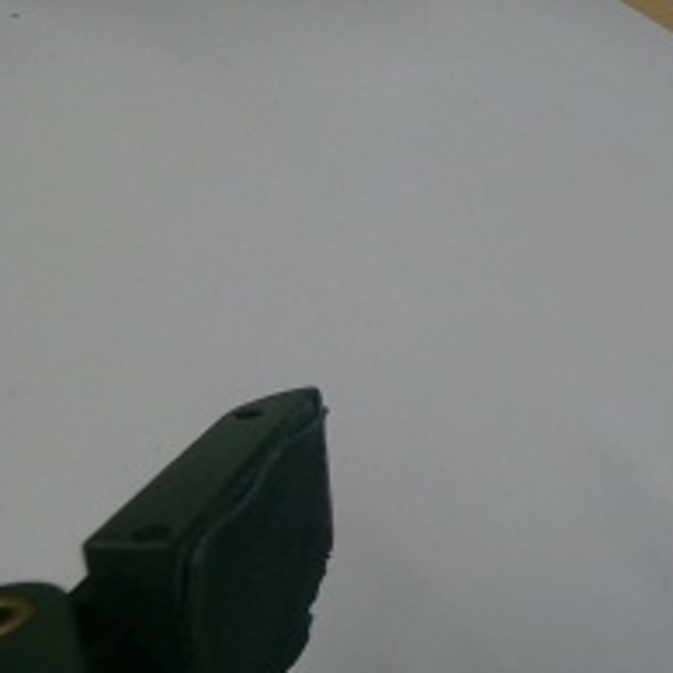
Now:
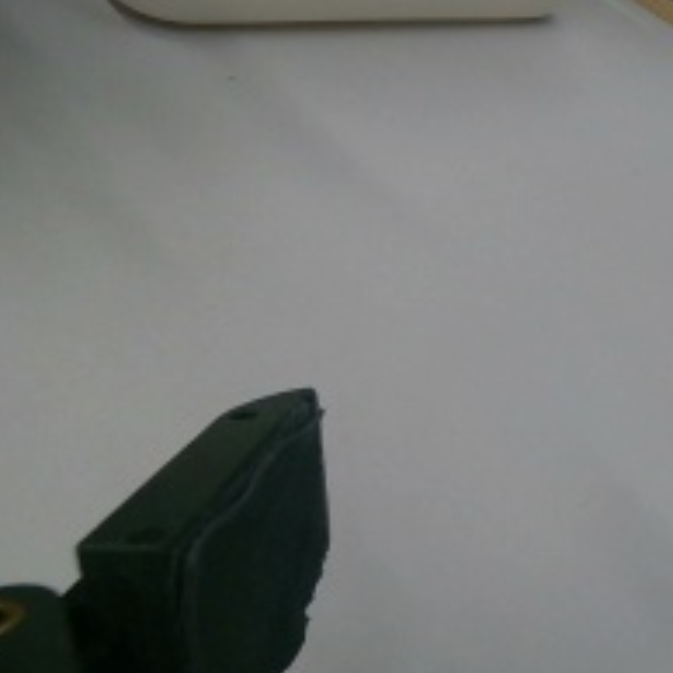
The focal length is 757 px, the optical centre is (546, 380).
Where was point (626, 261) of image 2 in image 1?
[445, 190]
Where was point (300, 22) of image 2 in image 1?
out of view
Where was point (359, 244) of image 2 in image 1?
[135, 182]
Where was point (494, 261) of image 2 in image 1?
[292, 195]
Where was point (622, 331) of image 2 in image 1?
[428, 261]
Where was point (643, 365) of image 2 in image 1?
[446, 296]
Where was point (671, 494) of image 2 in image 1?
[456, 426]
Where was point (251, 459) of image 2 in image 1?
on the gripper
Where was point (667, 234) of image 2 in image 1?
[498, 160]
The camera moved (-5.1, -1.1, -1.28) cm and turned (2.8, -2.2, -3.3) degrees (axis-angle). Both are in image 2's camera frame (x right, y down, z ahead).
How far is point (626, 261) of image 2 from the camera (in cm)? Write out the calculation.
Same point in image 1: (445, 190)
Lens distortion: small
Without the rotation = (445, 190) rotated by (-2.8, 2.2, 3.3) degrees = (485, 225)
Parallax in x = 485 - 626 = -141 px
Pixels from centre = 485 - 546 = -61 px
Depth = (focal length * move right - pixels from centre * move ahead) / parallax = (757 * (-5.1) - (-61) * (-1.28)) / (-141) = (-3860.7 - 78.08) / (-141) = -3938.78 / (-141) = 27.9 cm
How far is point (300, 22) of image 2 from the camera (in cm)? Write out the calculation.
Same point in image 1: out of view, so can't triangulate
Estimated depth: about 35.2 cm
